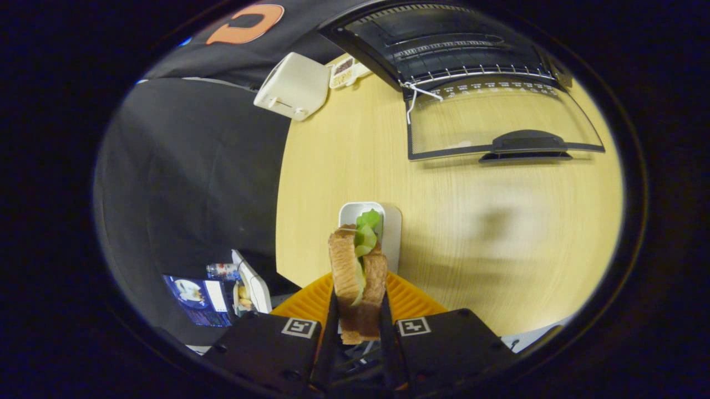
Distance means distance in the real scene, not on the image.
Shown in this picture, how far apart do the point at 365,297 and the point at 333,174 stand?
271 millimetres

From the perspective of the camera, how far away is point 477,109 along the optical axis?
0.548 ft

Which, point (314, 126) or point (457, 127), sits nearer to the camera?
point (457, 127)

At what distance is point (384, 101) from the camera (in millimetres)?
275

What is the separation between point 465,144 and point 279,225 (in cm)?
45.9

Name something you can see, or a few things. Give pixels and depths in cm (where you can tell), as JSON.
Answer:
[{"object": "sandwich", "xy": [358, 276], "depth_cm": 10.4}, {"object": "wooden table", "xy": [499, 232], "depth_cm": 14.6}, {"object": "toaster oven", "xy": [444, 50]}, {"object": "white tray", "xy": [391, 227]}, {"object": "orange plate", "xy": [410, 302], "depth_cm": 8.8}]

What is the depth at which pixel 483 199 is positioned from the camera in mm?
164

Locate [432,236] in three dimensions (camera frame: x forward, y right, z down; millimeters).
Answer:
(198, 86, 47)

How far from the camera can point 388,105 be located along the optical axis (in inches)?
10.59

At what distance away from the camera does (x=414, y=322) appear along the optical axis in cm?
6.1

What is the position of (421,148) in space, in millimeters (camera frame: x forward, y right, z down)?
(218, 81, -82)

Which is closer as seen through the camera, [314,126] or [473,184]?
[473,184]

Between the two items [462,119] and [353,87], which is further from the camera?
[353,87]

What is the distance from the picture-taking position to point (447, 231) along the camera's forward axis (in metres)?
0.187

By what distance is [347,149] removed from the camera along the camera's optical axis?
31.4 centimetres

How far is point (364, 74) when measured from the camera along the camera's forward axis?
0.975 ft

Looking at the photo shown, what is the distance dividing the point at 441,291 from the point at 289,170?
1.504 feet

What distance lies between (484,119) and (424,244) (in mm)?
202
